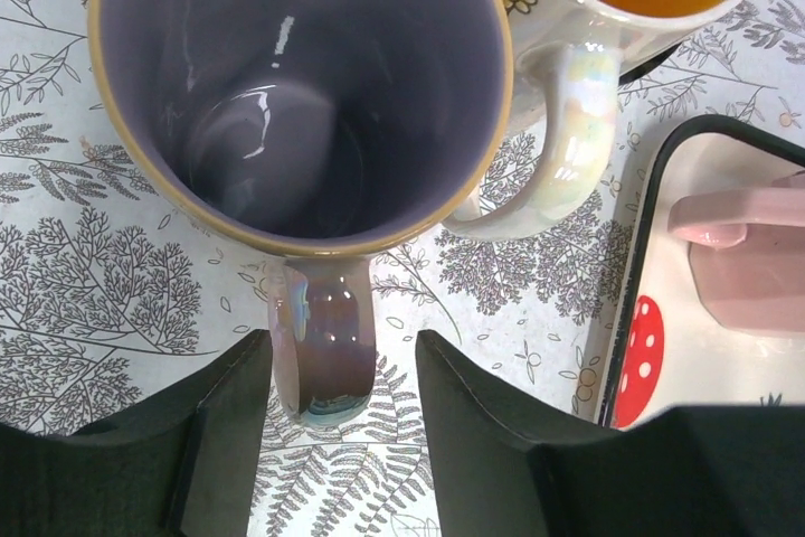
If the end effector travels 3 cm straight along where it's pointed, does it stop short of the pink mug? yes
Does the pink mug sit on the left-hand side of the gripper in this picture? no
